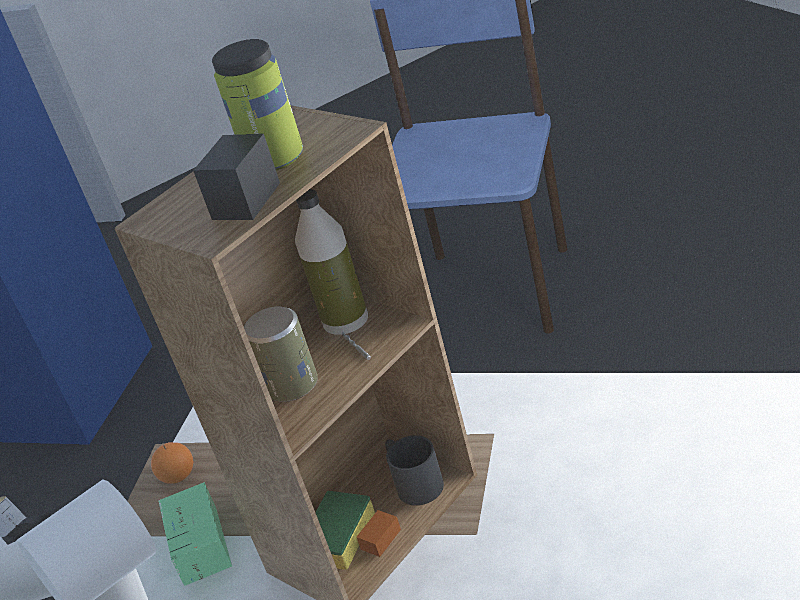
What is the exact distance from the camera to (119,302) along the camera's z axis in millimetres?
3293

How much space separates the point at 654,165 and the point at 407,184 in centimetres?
105.3

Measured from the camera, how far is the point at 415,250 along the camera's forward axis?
151.5 centimetres

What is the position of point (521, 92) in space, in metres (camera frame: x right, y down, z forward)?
(0.458, -0.782, 4.265)

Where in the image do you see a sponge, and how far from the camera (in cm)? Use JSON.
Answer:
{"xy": [343, 523], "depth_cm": 168.7}

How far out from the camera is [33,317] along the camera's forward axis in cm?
292.3

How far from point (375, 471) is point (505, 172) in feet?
4.227

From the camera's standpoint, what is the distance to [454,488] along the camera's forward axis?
5.733ft

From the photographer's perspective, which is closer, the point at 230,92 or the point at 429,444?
the point at 230,92

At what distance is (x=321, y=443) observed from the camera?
1.732 metres

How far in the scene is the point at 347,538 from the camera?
1661mm

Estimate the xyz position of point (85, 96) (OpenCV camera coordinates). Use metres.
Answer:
(-1.120, -0.725, 4.032)

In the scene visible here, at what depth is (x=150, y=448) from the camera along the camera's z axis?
10.082ft

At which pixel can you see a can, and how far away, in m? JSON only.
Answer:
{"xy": [281, 353], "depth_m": 1.459}

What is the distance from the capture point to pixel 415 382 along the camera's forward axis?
1.709m

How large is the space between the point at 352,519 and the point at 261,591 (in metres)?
0.171

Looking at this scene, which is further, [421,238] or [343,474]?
[421,238]

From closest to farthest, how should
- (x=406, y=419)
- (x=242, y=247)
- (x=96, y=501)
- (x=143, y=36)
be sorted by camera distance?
(x=96, y=501) → (x=242, y=247) → (x=406, y=419) → (x=143, y=36)

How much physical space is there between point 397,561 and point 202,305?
55.4cm
